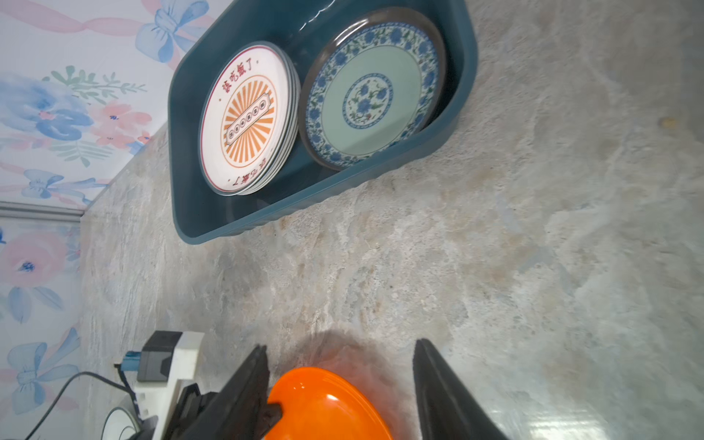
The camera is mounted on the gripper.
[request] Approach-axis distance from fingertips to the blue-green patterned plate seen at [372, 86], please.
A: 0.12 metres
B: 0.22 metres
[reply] B
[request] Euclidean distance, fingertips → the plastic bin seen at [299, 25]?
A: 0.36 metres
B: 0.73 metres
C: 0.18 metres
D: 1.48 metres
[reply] A
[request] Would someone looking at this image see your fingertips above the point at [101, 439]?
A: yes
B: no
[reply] A
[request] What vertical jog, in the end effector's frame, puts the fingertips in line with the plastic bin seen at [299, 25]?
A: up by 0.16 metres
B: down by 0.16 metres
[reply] A
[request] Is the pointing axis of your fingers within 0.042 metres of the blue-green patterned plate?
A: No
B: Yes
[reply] A
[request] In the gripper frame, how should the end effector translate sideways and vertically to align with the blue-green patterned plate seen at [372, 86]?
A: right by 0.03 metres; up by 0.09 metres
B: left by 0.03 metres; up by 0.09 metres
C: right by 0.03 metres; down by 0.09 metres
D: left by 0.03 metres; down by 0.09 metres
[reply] A
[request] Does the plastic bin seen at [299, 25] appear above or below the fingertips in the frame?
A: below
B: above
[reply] B
